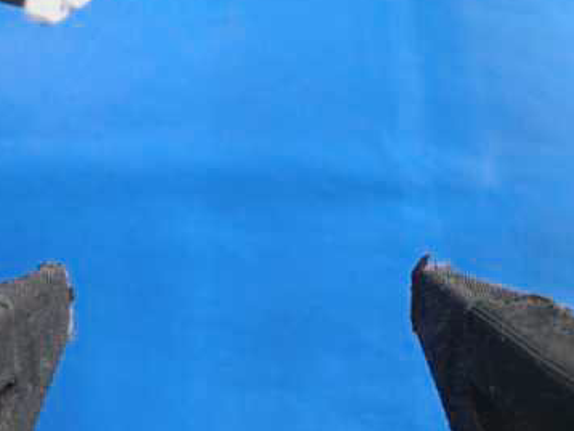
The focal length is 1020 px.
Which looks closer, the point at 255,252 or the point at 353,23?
the point at 255,252

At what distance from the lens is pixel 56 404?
13.01 inches

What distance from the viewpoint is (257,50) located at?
424 millimetres

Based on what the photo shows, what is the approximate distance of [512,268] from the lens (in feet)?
1.228

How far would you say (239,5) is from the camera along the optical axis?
17.21 inches

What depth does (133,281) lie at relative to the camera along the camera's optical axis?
35.9 centimetres

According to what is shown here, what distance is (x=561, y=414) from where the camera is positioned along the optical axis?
0.108 meters

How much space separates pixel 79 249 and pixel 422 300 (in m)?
0.225

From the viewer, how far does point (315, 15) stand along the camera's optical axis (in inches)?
17.22

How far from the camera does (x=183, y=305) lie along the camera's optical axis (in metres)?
0.355

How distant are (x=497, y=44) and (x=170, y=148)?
0.483ft

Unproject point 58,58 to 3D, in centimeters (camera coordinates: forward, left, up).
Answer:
(41.4, 9.3, 6.4)

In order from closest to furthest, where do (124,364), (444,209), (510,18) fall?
(124,364) → (444,209) → (510,18)

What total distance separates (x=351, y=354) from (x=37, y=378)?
210 mm

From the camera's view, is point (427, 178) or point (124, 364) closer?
point (124, 364)

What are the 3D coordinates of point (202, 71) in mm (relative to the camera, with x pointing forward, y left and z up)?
(415, 34, 59)

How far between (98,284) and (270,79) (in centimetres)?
11.5

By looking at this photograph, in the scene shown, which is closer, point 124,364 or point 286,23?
point 124,364

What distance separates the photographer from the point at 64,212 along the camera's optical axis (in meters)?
0.373

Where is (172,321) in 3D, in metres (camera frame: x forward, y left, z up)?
(0.351, 0.040, -0.037)

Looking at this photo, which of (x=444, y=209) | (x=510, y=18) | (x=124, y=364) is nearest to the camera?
(x=124, y=364)

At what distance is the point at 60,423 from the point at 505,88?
223 millimetres
